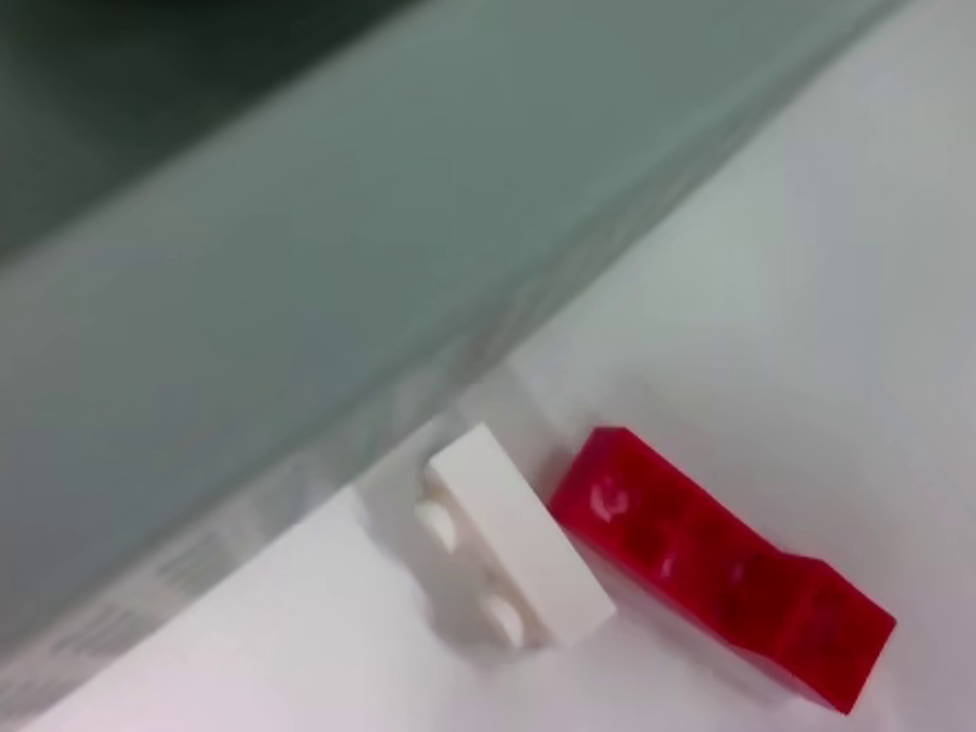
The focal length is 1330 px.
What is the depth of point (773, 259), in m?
0.21
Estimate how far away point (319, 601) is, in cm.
18.9
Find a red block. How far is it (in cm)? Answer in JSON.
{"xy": [779, 608], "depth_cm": 18.5}
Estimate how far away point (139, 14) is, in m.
0.21
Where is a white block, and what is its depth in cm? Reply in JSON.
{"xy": [483, 509], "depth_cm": 18.1}
